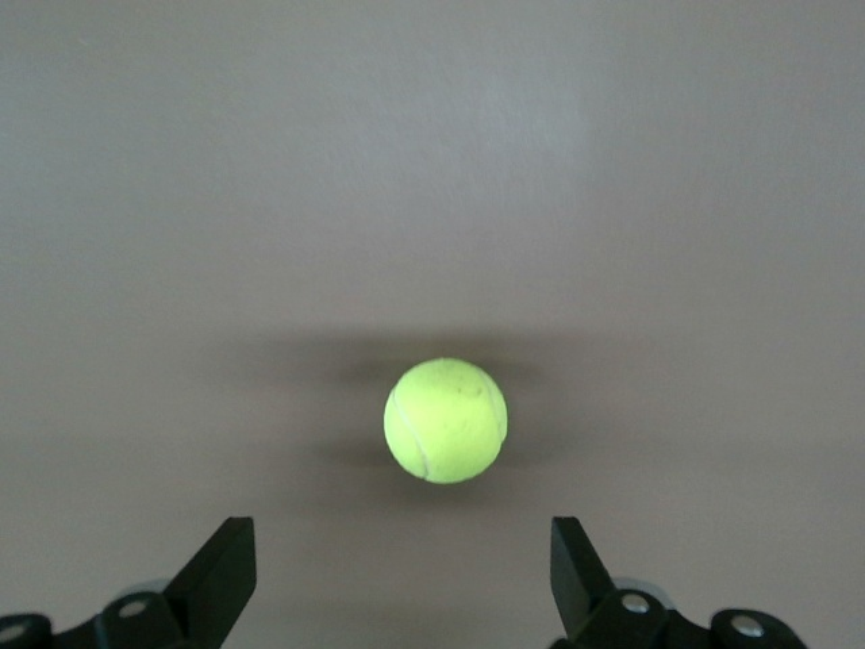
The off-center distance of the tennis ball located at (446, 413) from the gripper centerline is 0.015 m right.
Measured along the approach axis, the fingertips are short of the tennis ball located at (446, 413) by 0.103 m.
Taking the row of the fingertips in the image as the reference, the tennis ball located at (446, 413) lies above it.
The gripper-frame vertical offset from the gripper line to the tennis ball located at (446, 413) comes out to 0.012 m up.
